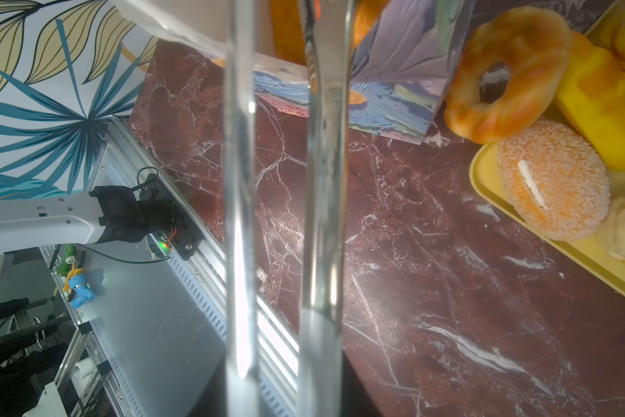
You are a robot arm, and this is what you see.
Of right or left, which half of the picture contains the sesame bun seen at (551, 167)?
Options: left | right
right
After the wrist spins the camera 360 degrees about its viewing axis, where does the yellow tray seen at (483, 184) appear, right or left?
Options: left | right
right
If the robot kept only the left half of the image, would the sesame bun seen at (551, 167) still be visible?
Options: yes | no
no
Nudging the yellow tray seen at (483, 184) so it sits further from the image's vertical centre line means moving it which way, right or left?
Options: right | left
right
